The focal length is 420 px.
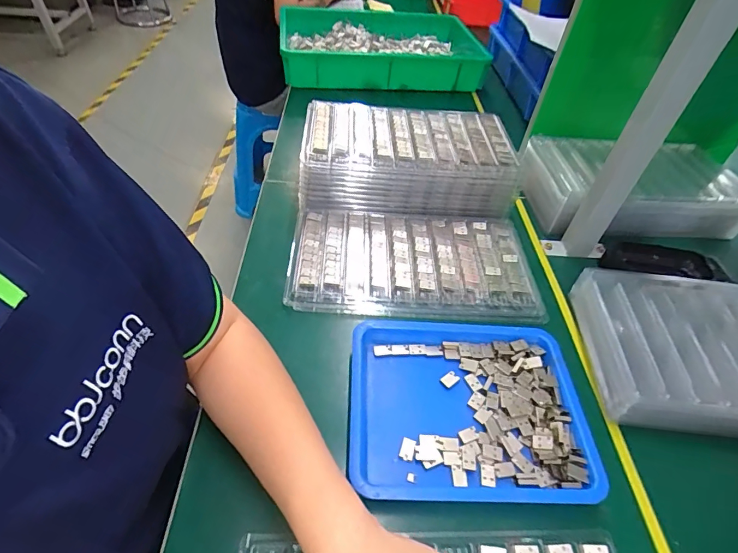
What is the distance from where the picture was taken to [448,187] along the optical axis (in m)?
0.570

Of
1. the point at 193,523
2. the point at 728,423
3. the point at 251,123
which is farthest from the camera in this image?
the point at 251,123

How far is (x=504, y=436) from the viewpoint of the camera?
0.388 meters

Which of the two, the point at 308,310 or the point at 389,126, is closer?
the point at 308,310

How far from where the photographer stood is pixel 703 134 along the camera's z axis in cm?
68.2

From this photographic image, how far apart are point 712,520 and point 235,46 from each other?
1.559m

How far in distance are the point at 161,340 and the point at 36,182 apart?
0.120 metres

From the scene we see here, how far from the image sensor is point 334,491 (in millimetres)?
286

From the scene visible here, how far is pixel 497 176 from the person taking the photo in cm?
56.6

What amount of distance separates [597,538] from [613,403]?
0.131 metres

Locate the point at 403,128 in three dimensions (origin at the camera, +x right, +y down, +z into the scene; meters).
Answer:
(0.050, -0.217, 0.616)

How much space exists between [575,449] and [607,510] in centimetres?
5.3

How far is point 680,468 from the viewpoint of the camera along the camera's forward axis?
1.421 ft

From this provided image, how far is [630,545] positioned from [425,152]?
1.549 feet

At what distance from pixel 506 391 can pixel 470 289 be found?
0.130 meters

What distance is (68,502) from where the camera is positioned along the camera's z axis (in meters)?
0.203

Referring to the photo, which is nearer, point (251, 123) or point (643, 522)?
point (643, 522)

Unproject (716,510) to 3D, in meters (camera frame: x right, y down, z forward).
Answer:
(0.353, 0.238, 0.428)

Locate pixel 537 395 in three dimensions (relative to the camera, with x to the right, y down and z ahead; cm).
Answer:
(16.6, 11.7, 41.3)

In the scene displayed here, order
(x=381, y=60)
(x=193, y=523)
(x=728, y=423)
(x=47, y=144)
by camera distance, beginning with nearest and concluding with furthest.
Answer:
(x=47, y=144)
(x=193, y=523)
(x=728, y=423)
(x=381, y=60)

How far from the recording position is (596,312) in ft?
1.582

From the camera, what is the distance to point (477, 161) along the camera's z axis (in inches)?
22.50

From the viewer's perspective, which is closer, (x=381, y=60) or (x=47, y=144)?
(x=47, y=144)
